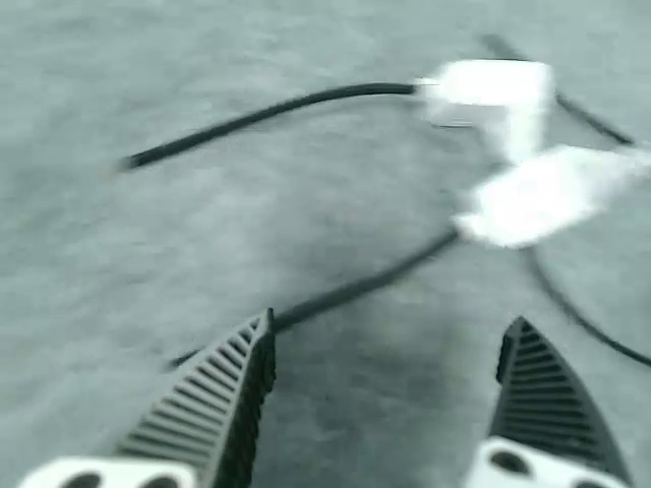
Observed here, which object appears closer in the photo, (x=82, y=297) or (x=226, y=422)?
(x=226, y=422)

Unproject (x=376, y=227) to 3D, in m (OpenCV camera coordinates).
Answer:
(0.022, -0.008, 0.187)

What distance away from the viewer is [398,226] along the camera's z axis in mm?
191

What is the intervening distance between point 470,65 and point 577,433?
166mm

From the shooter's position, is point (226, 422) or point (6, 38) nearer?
point (226, 422)

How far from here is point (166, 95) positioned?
0.574 ft

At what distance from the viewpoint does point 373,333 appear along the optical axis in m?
0.171

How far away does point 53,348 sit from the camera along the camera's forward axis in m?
0.135

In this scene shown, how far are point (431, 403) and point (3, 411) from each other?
0.136 m

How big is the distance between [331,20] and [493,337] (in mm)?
162

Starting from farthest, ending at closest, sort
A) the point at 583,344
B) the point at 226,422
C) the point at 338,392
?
the point at 583,344 > the point at 338,392 > the point at 226,422

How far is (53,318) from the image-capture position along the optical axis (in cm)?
13.7

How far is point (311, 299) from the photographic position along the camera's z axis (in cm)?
16.7

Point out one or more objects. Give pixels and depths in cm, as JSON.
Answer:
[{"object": "white plug", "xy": [487, 93], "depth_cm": 19.9}, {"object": "white socket", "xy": [549, 192], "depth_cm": 18.8}]

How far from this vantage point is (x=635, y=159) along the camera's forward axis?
158 millimetres

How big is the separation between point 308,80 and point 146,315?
0.396 ft

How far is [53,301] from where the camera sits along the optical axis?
5.47 inches

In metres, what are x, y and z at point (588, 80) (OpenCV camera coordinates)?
(0.161, -0.100, 0.278)
